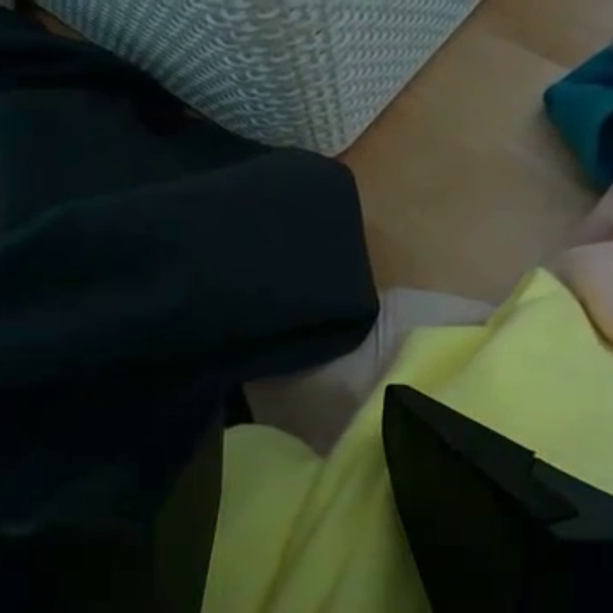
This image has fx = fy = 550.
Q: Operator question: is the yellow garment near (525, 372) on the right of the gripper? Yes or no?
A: yes
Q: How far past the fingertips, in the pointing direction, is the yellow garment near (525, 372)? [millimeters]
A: approx. 12 millimeters
